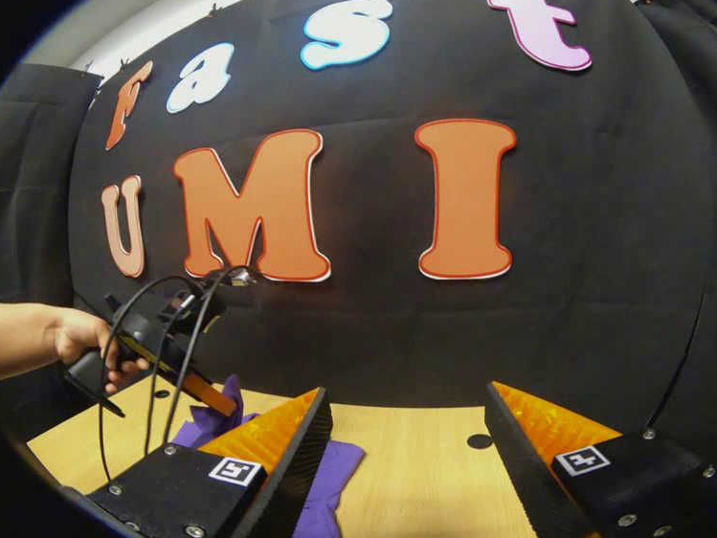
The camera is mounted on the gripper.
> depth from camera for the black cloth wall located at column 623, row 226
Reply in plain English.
Looking through the camera, the black cloth wall located at column 623, row 226 is about 40.2 centimetres away.
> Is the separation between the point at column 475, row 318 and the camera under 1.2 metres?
Yes
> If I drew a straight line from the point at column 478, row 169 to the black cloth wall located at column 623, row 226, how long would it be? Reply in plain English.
The point at column 478, row 169 and the black cloth wall located at column 623, row 226 are 31.1 centimetres apart.
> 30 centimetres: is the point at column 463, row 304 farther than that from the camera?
Yes
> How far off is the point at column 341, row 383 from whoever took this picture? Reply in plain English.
Looking through the camera, the point at column 341, row 383 is about 66.5 centimetres away.
